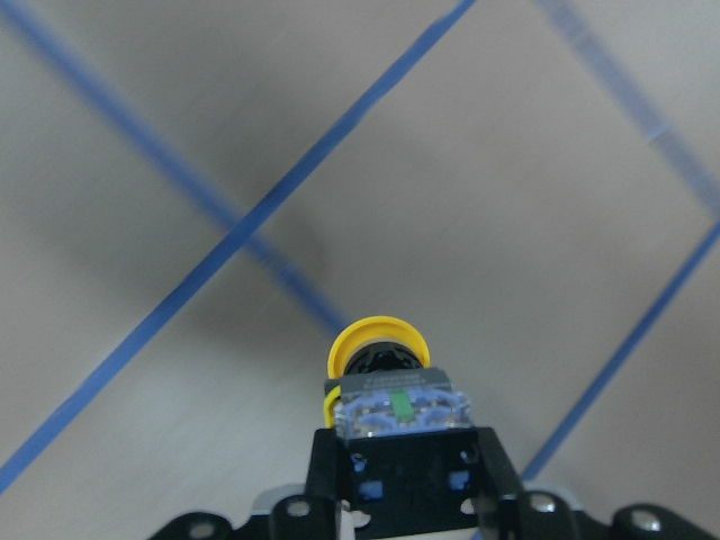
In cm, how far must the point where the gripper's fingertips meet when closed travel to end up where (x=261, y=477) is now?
17.0

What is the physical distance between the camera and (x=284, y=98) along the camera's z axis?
0.310 metres

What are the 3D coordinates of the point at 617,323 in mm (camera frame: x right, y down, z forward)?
(173, 35, 355)

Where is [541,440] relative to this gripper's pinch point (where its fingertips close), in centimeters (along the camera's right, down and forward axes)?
(10.4, 5.3, 18.1)

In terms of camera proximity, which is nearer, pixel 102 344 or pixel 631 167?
pixel 102 344

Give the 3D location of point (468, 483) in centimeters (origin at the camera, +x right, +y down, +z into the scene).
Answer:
(2.7, 5.4, 13.4)

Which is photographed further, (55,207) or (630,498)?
(630,498)

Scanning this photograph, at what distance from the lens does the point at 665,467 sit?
36.0 centimetres

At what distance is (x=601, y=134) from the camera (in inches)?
13.96

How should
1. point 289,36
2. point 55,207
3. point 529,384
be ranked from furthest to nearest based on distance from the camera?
point 529,384, point 289,36, point 55,207

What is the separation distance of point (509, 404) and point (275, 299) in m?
0.164

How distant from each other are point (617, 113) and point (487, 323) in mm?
172

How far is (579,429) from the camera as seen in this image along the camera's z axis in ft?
1.137

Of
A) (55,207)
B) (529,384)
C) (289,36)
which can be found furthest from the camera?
(529,384)

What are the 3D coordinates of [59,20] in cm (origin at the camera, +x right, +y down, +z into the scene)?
(-16.7, -13.8, 28.5)

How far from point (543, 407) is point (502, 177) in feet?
0.503

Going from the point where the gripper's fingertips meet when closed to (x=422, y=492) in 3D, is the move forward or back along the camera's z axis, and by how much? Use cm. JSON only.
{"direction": "back", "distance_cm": 2.8}

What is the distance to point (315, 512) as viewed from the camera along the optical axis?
11.1 centimetres

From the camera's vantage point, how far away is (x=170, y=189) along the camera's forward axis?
29.6 centimetres

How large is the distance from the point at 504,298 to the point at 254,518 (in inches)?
10.02

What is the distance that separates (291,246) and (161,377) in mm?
104

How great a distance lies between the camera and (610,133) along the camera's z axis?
0.356 meters

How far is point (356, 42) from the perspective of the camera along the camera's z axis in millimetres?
319

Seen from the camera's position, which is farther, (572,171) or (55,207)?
(572,171)

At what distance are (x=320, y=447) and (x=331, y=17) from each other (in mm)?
266

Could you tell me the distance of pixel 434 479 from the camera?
5.20 inches

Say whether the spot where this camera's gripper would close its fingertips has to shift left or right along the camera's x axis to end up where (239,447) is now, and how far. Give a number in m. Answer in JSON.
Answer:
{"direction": "left", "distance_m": 0.084}
